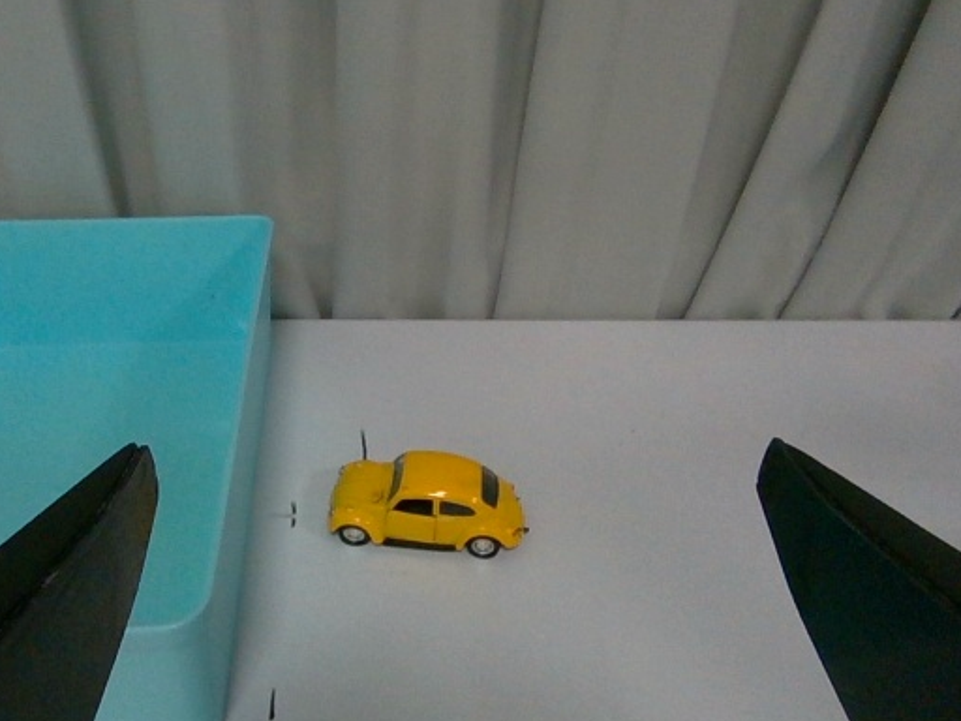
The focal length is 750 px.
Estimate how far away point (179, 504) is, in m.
0.43
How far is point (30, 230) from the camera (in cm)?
50.2
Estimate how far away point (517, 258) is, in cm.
56.0
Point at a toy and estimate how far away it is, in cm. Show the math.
Location: (430, 498)
Opposite edges: (333, 492), (522, 511)
Span in the image = √((522 - 333)² + (511 - 492)²) = 190 px
Actual span ≈ 10.2 cm
Depth = focal length × actual span / span in the image = 750 × 10.2 / 190 = 40.3 cm
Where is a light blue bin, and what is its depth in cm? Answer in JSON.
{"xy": [6, 352], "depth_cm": 54.4}
